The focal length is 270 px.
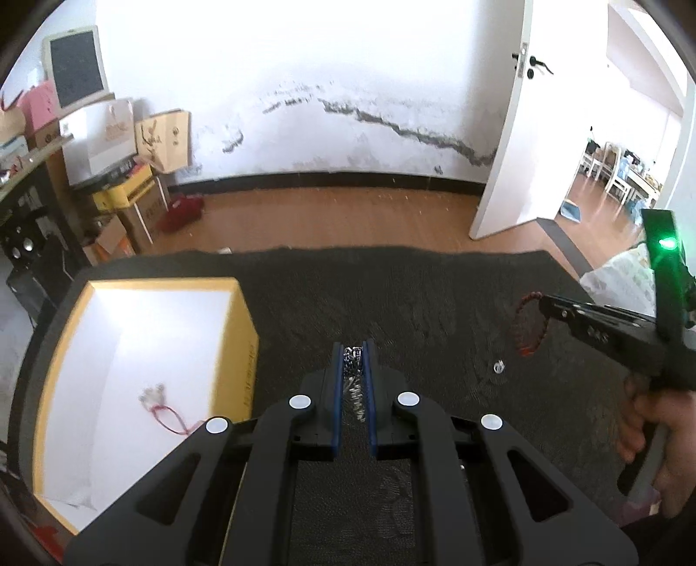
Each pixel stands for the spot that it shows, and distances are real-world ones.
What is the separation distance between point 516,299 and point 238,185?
61.73 inches

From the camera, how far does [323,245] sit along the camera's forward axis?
1187 millimetres

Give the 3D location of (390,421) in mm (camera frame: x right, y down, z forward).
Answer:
(12, 42, 71)

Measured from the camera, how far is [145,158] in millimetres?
1013

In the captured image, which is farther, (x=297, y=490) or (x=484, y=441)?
(x=297, y=490)

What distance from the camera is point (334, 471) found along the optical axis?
0.226 m

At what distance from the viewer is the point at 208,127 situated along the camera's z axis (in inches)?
45.97

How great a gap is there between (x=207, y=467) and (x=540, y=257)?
0.666m

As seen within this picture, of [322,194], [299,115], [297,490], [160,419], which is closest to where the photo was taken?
[297,490]

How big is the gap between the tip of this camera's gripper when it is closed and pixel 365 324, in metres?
0.229

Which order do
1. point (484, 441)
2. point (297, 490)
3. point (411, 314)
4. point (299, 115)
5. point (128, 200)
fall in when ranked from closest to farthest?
1. point (484, 441)
2. point (297, 490)
3. point (411, 314)
4. point (128, 200)
5. point (299, 115)

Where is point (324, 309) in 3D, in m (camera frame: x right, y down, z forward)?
(-0.034, 0.038, 0.371)

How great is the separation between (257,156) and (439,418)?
5.237 ft

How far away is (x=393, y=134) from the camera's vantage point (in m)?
1.337

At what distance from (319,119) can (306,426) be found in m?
1.500

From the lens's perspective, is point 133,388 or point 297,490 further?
point 133,388

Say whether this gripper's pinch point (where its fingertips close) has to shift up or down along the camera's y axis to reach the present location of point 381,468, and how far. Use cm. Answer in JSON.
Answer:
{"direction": "down", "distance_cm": 16.1}

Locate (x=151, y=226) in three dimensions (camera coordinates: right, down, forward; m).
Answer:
(-1.043, -0.294, 1.105)

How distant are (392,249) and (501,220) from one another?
1.139 meters

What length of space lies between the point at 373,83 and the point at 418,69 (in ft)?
0.867

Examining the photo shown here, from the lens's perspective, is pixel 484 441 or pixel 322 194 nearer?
pixel 484 441

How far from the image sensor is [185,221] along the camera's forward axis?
4.057 ft

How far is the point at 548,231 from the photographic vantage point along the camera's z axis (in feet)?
4.833

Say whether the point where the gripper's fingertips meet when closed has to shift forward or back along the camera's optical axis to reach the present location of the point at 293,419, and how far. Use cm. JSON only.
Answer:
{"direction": "back", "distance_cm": 6.0}

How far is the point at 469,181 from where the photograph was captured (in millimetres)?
1574

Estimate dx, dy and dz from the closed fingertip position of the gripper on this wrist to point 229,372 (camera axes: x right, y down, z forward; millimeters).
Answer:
(-107, 46, 82)

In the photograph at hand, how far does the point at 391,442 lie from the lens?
64mm
